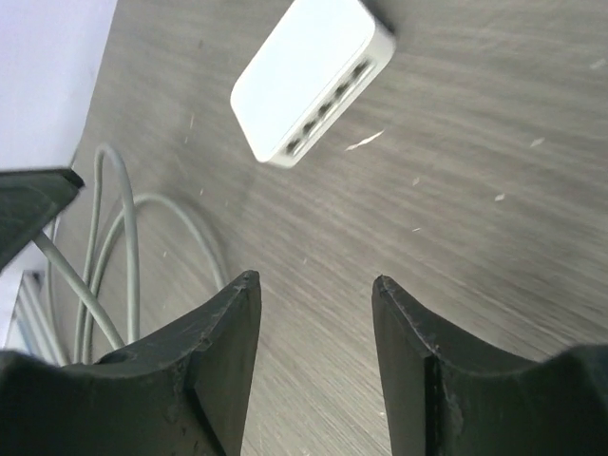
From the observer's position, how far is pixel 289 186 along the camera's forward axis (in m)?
0.269

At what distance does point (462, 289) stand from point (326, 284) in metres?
0.082

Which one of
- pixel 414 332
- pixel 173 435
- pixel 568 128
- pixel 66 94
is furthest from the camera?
pixel 66 94

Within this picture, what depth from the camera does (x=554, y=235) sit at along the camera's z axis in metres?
0.161

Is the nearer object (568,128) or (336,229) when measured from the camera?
(568,128)

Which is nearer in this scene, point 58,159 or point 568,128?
point 568,128

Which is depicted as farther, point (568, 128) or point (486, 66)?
point (486, 66)

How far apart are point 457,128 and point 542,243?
0.219ft

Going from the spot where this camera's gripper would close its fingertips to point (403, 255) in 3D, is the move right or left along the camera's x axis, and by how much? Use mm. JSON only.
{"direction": "right", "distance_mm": 47}

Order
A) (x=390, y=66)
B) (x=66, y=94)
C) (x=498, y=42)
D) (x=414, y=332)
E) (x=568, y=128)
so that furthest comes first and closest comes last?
(x=66, y=94), (x=390, y=66), (x=498, y=42), (x=568, y=128), (x=414, y=332)

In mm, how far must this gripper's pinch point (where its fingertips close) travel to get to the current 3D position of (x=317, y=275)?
97

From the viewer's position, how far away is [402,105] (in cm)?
21.6

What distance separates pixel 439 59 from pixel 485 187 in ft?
0.234

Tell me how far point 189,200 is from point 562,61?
10.96 inches

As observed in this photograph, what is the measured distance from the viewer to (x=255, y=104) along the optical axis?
0.264m

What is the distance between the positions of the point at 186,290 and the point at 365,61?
0.226m

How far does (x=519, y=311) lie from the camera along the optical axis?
0.550 feet

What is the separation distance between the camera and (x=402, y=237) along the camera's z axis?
0.685ft

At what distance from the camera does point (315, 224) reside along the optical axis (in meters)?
0.250

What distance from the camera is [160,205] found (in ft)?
1.256

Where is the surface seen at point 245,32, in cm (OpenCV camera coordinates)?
(-4.4, -14.9, 31.7)

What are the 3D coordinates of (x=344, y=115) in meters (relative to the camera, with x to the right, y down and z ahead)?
(0.024, -0.066, 0.242)

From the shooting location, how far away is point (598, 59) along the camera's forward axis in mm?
156

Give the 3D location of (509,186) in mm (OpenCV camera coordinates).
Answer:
(90, -18, 175)

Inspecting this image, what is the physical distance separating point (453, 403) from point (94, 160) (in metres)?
0.530

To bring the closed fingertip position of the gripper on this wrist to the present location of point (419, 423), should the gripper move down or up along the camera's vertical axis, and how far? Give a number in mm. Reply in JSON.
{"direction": "down", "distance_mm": 17}

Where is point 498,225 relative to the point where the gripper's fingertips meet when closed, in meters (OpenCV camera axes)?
(0.081, -0.021, 0.028)
